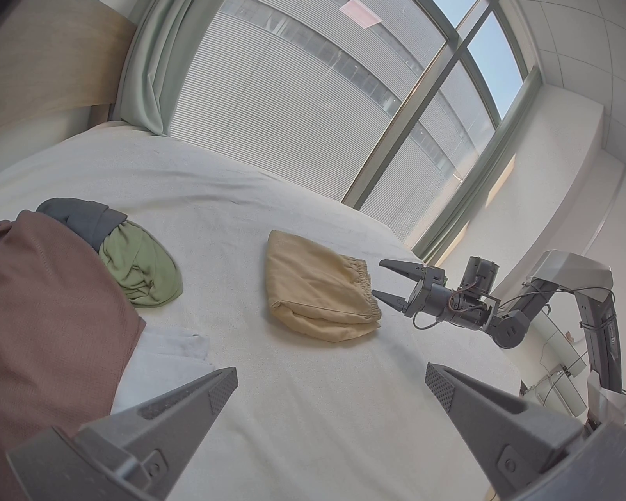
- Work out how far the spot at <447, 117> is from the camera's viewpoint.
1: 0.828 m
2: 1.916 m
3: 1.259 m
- 3
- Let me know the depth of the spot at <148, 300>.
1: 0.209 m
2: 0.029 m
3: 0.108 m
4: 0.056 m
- 1
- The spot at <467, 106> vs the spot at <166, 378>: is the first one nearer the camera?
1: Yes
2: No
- 2
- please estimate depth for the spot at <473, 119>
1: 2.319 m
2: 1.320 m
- 2
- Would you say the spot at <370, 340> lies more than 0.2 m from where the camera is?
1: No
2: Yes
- 2
